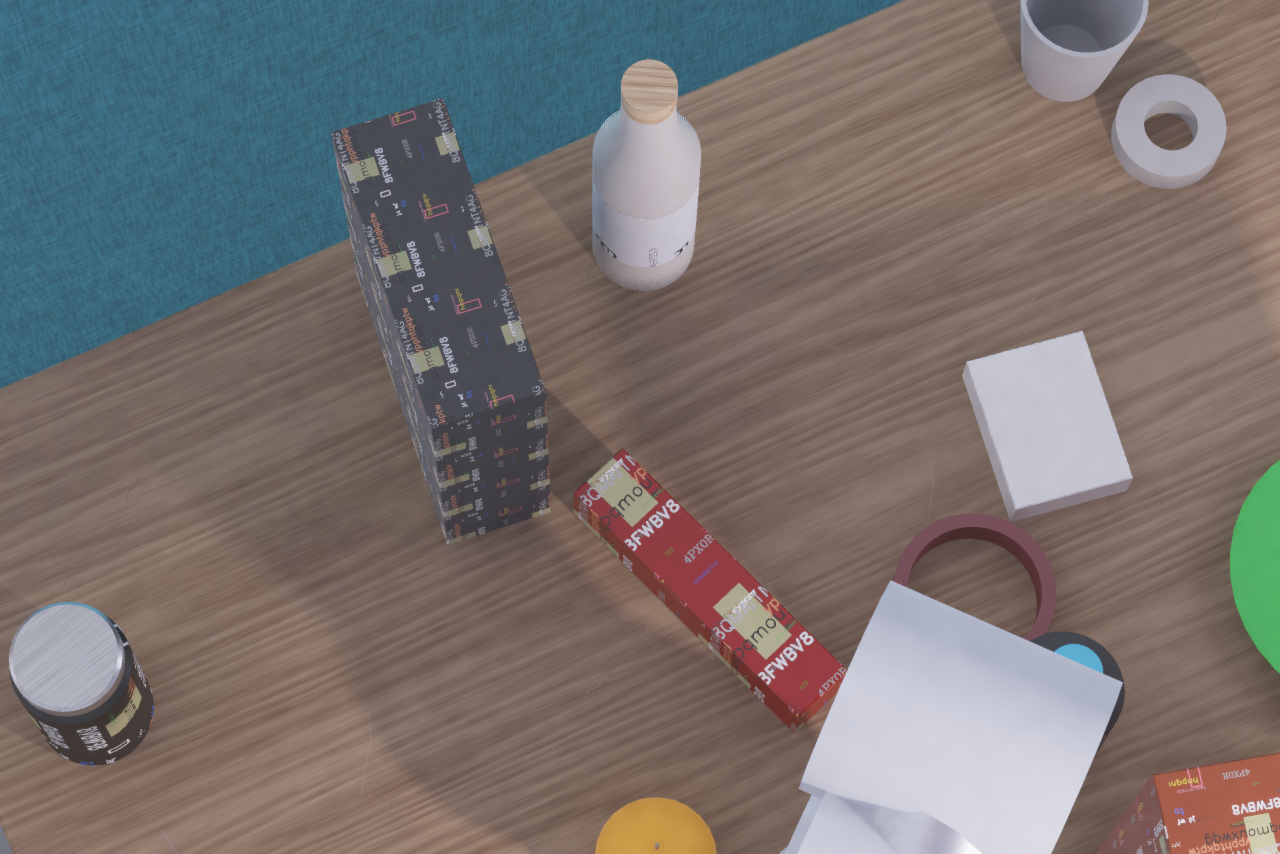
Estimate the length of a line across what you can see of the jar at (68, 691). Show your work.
Real size: about 6.3 cm
Opposite edges: (31, 716), (131, 650)
Apparent size = sqrt((131 - 31)^2 + (716 - 650)^2) = 120 px
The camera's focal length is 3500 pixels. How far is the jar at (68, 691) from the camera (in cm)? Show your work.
Depth = focal length * real size / apparent size = 3500 * 6.3 / 120 = 183.8 cm
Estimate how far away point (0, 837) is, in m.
2.874
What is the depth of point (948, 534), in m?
1.991
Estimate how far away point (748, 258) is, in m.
2.059
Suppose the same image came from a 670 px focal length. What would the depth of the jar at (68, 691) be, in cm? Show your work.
Depth = focal length * real size / apparent size = 670 * 6.3 / 120 = 35.2 cm
